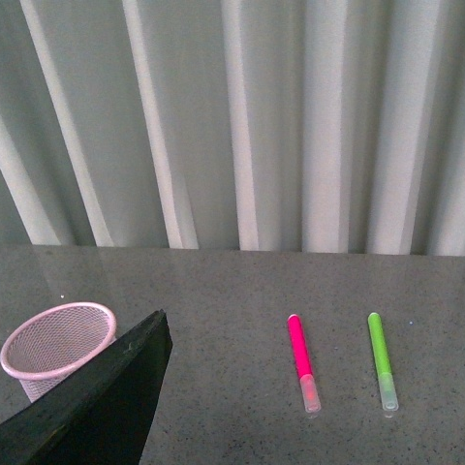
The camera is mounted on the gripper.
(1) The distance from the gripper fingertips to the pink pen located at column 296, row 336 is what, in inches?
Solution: 14.7 in.
